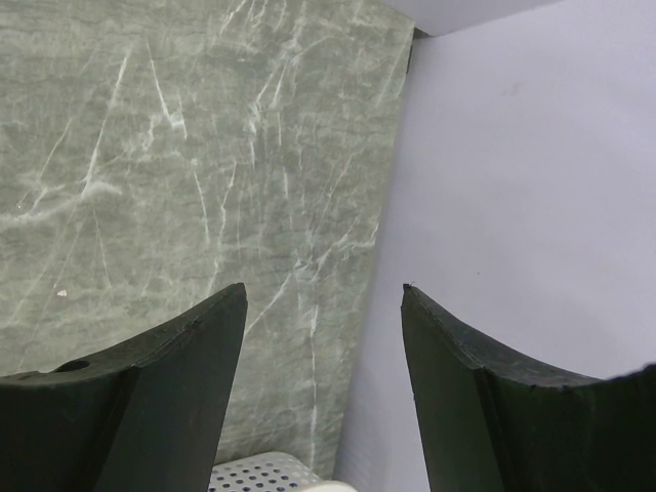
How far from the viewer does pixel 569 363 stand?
0.29 m

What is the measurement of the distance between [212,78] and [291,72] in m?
0.07

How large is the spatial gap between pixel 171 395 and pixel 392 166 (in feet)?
1.19

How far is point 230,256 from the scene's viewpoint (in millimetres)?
331

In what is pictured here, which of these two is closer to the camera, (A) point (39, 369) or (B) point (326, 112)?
(A) point (39, 369)

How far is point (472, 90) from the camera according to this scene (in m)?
0.37

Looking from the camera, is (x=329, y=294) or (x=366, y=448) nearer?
(x=329, y=294)

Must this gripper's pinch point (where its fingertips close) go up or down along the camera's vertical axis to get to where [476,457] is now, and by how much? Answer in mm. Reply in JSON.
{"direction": "down", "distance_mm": 18}

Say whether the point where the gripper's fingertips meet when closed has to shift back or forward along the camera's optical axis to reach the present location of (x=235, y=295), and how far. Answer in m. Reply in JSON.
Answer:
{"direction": "back", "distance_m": 0.018}

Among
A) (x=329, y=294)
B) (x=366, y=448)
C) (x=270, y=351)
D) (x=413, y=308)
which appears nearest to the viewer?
(x=413, y=308)

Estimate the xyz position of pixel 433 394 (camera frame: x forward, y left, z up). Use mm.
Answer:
(97, -23, -36)

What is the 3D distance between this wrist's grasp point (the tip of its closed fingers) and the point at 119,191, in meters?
0.20

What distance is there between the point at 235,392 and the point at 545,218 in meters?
0.30

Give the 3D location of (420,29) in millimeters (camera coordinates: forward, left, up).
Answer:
(397, -84, 213)

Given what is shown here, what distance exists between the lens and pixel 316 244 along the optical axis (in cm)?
37.6

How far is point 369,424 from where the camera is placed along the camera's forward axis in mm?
441

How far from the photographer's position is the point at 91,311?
0.925ft

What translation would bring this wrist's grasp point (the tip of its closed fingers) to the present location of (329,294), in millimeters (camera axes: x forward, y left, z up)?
(247, 1, -31)

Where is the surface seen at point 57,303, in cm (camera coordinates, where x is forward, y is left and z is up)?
(27.0, 18.8, -4.1)

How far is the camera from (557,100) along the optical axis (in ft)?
1.00

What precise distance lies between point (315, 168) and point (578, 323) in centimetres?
23.9

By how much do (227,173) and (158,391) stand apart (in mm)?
259

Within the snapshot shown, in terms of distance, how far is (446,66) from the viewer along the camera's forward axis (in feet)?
1.29

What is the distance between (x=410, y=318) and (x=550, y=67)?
0.927ft

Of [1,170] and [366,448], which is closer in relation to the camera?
[1,170]

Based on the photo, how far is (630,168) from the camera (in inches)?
10.34

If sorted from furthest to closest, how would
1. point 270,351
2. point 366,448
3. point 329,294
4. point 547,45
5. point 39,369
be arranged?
point 366,448 → point 329,294 → point 270,351 → point 547,45 → point 39,369
